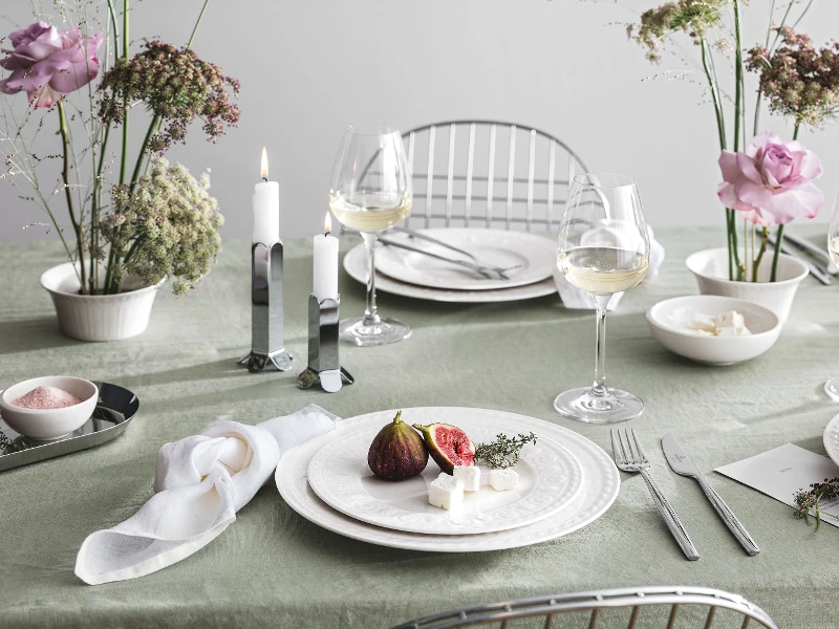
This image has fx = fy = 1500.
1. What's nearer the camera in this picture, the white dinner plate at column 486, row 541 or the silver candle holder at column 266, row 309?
The white dinner plate.
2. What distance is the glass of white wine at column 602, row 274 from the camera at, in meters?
Approximately 1.31 m.
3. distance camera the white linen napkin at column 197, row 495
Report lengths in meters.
Approximately 1.16 m.
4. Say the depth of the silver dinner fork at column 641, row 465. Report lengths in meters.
Approximately 1.24 m.
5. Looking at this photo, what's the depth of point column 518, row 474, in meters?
1.20 m, roughly.
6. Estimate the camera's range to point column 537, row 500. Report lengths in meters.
Its depth is about 1.16 m.
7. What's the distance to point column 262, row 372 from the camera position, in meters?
Approximately 1.46 m.
